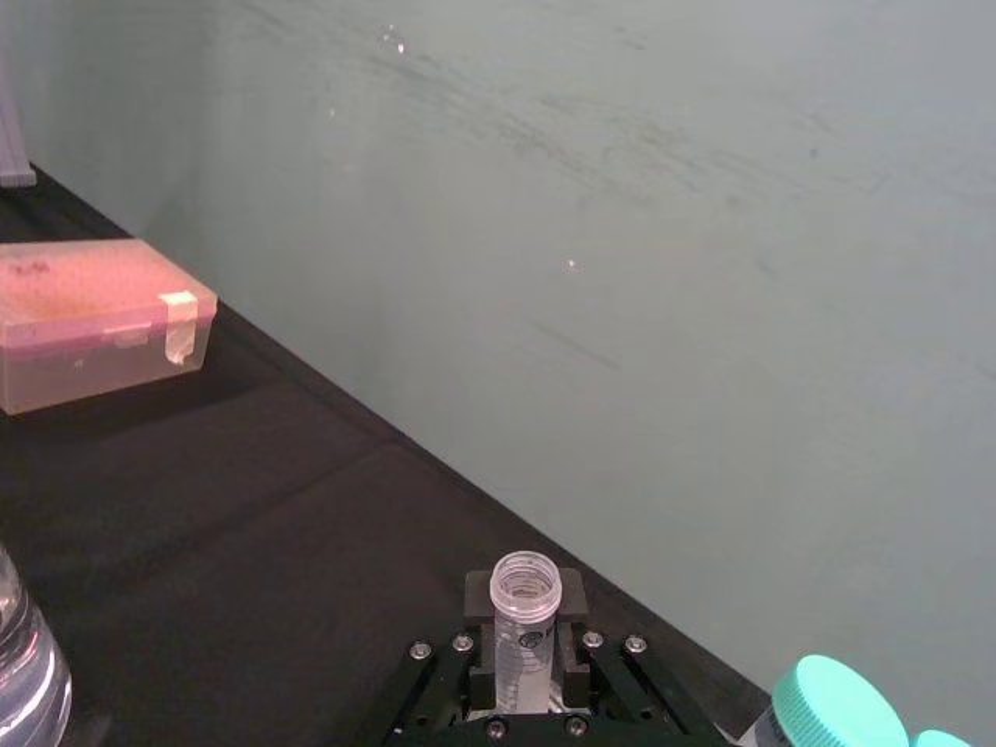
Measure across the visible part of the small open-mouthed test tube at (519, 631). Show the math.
Physical span: about 1.4 cm
Edge pixels: (495, 631), (554, 631)
Span in the image = 554 - 495 = 59 px
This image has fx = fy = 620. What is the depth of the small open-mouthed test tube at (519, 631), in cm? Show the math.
Depth = focal length * physical span / span in the image = 620 * 1.4 / 59 = 14.7 cm
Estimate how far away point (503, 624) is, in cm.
14.5
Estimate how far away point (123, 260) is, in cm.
37.0
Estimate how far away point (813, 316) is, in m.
0.594
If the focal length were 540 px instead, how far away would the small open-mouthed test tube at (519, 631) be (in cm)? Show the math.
Depth = focal length * physical span / span in the image = 540 * 1.4 / 59 = 12.8 cm
